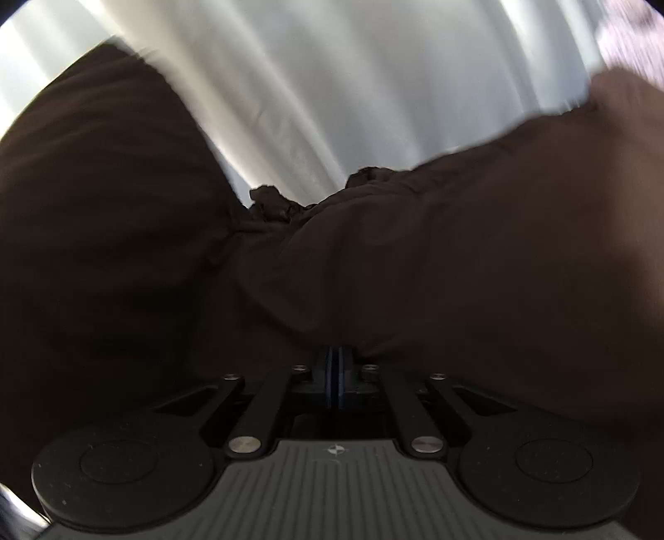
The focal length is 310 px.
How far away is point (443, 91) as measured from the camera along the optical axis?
0.36 metres

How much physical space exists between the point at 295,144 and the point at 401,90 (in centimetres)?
18.6

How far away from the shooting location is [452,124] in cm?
39.2

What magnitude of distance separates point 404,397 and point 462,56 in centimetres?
44.5

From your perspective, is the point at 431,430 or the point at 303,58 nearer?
the point at 431,430

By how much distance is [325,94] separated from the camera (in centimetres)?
38.1

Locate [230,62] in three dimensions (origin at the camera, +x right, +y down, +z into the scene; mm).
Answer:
(-163, -332, 342)

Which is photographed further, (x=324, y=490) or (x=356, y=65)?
(x=356, y=65)

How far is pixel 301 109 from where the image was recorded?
0.40m

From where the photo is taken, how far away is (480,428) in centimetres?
5.9

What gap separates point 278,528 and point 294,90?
1.560ft

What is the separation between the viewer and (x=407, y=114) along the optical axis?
1.287 feet

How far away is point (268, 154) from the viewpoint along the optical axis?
455 millimetres

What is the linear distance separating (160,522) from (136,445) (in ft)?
0.07

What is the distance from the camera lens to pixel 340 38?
315mm

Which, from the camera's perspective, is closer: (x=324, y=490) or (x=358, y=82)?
(x=324, y=490)

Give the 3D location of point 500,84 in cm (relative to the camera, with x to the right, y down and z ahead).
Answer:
(23.0, -29.3, 32.6)

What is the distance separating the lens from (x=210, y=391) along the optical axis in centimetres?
8.0

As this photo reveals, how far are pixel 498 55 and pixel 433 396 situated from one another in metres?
0.46

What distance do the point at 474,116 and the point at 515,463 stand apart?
0.47 m

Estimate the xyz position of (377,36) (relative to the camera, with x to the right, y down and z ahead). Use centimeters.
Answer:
(5.0, -33.6, 30.8)
